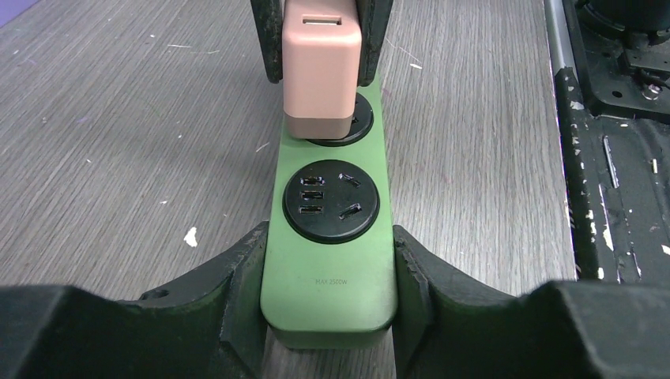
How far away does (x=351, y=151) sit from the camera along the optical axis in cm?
14.2

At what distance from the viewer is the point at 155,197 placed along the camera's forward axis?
0.182 meters

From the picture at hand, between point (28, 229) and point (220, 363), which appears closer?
point (220, 363)

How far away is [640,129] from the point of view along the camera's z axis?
0.702ft

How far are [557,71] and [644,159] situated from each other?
83 mm

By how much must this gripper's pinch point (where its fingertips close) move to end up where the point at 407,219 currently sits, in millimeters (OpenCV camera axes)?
(41, -3, 30)

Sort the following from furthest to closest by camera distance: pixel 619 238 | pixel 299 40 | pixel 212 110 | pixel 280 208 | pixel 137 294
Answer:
pixel 212 110
pixel 619 238
pixel 137 294
pixel 280 208
pixel 299 40

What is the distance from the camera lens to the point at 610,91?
0.222 meters

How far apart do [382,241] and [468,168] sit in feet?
0.336

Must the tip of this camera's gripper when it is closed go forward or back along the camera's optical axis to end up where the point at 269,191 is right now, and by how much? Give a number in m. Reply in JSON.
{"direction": "forward", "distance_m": 0.036}

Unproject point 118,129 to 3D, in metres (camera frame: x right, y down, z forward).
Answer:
(-0.131, -0.037, 0.204)

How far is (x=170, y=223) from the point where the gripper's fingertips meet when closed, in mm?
86

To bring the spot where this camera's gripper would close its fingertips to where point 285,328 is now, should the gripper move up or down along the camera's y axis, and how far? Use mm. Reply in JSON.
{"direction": "down", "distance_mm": 24}

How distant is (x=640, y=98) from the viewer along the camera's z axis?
0.723 feet

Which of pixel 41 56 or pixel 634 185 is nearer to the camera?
pixel 634 185

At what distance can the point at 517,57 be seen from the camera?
24.9cm

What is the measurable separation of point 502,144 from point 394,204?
3.23 inches

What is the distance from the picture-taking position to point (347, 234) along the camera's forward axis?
11.9cm

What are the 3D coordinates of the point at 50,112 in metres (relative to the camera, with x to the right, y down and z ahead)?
(-0.177, -0.049, 0.210)

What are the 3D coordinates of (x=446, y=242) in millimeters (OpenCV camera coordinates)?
(57, 26, 174)

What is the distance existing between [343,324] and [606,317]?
8.1cm

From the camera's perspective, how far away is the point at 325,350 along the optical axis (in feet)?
0.480

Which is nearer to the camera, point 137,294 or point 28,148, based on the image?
point 137,294

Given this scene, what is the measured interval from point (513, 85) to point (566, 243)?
4.57 inches

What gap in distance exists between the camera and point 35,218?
0.570 feet

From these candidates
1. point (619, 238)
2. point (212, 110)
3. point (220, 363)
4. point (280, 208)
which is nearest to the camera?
point (220, 363)

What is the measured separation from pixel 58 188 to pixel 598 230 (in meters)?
0.291
